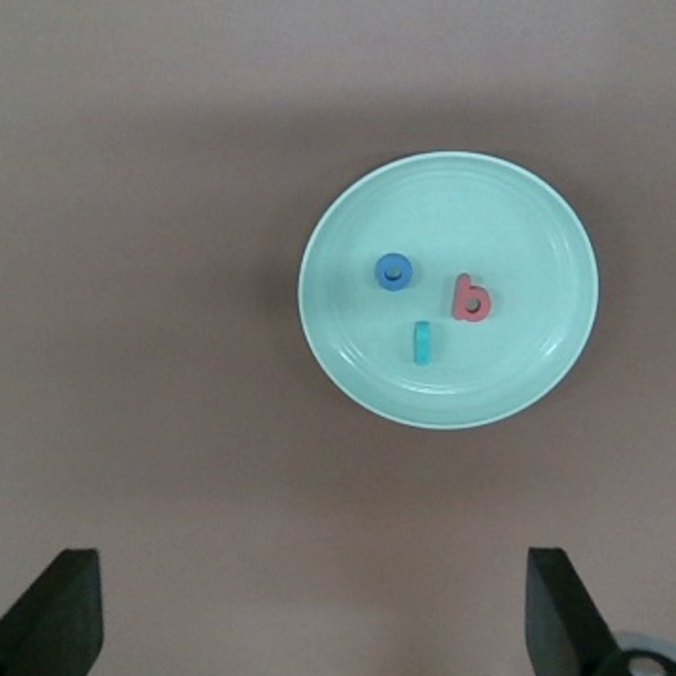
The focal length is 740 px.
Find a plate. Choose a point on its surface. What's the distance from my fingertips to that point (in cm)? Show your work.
Where the fingertips would meet: at (315, 565), depth ≈ 16.4 cm
Plate: at (462, 345), depth ≈ 51.5 cm
Ahead = object depth − fingertip depth = 51.5 − 16.4 = 35.1 cm
Right of the fingertips ≈ 8.1 cm
Down from the fingertips ≈ -2.2 cm
Total distance = √(ahead² + right² + down²) = √(35.1² + 8.1² + (-2.2)²) = 36.1 cm
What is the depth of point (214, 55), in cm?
46.0
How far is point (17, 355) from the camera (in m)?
0.541
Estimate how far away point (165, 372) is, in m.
0.541
